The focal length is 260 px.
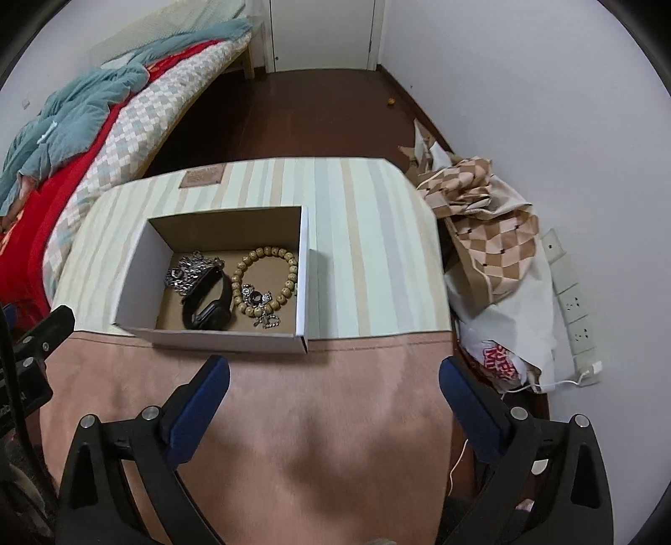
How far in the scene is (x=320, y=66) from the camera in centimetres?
160.5

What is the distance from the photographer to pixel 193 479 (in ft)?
0.57

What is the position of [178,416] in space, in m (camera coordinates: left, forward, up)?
(0.050, 0.065, -0.042)

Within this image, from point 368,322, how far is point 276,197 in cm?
19.9

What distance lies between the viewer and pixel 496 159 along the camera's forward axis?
716mm

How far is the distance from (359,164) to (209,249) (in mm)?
239

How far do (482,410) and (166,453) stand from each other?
104 mm

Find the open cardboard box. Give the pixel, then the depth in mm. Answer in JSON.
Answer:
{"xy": [226, 337], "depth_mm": 182}

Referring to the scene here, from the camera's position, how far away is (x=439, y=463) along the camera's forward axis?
194mm

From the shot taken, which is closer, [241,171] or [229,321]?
[229,321]

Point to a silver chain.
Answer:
(188, 272)

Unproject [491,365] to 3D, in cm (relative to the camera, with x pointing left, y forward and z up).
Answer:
(-38.3, 52.4, -19.5)

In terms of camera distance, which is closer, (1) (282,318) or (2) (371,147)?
(1) (282,318)

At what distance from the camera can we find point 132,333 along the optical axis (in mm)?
185

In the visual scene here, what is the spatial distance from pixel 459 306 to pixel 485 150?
623 mm

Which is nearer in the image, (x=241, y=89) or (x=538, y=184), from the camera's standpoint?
(x=538, y=184)

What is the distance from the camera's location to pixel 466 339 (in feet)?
2.06

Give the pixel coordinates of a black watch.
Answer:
[207,304]

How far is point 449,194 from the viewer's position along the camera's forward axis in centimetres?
56.6

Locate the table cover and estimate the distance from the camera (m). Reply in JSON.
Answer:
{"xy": [293, 419], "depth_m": 0.212}

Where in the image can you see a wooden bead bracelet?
(289, 268)

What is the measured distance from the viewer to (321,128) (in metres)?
1.15
